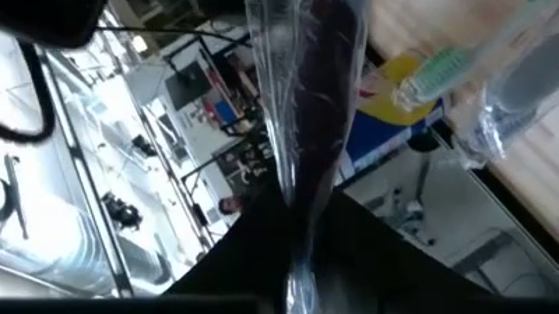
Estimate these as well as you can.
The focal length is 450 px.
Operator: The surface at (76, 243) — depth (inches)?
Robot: Depth: 132in.
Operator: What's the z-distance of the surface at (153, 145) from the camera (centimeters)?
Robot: Close to 429cm.
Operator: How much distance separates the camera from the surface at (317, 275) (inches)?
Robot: Maybe 4in.
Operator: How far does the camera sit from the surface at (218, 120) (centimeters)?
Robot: The camera is 397cm from the surface at (218, 120).
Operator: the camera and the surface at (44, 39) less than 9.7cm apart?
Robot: no
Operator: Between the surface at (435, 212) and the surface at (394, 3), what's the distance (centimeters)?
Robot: Roughly 357cm.
